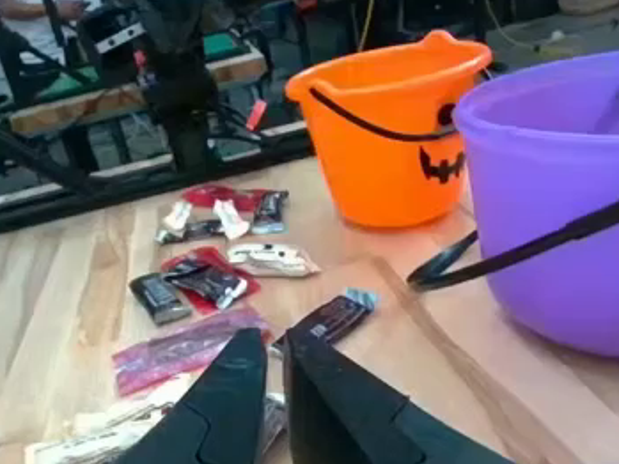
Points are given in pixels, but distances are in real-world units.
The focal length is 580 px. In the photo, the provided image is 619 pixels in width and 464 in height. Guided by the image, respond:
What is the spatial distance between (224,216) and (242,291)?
146mm

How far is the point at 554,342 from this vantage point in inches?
13.95

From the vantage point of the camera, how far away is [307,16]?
182.81 inches

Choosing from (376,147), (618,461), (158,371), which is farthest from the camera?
(376,147)

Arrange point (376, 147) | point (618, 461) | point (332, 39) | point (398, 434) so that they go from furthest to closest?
1. point (332, 39)
2. point (376, 147)
3. point (618, 461)
4. point (398, 434)

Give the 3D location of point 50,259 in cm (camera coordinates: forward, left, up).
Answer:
(59.5, 28.1, -2.9)

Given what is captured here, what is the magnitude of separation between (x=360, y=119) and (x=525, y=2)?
5417 mm

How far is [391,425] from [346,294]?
0.352 meters

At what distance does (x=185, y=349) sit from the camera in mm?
402

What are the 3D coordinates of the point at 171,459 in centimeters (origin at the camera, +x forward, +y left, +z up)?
(5.8, 1.4, -2.4)

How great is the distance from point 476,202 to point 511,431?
0.123 m

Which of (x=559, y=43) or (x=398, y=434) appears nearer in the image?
(x=398, y=434)

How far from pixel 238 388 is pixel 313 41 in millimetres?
4895

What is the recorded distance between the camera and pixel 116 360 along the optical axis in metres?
0.403

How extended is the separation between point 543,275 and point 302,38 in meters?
4.649

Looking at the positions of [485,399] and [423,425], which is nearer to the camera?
[423,425]

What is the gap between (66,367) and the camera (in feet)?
1.319

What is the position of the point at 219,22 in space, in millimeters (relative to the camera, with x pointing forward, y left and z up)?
(540, 86, 195)

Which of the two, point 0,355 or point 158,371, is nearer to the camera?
point 158,371

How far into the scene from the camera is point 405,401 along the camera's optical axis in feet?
0.255

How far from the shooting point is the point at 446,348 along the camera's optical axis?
0.364 metres

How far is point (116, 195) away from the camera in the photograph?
2.360ft

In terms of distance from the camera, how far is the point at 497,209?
1.046 ft
